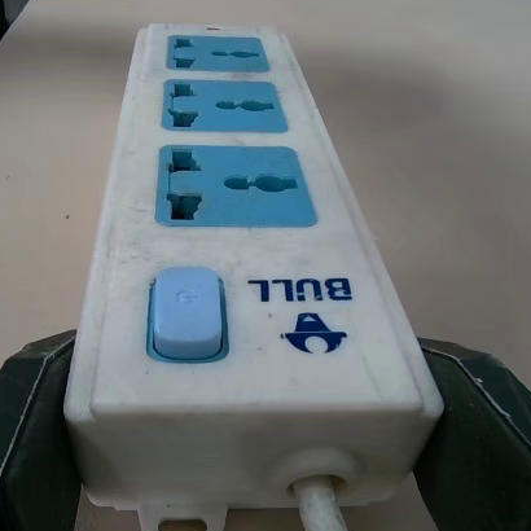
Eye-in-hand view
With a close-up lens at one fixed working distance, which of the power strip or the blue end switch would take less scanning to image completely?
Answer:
The blue end switch
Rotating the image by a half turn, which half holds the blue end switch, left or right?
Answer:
Right
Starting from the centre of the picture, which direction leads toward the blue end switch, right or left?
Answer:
Left
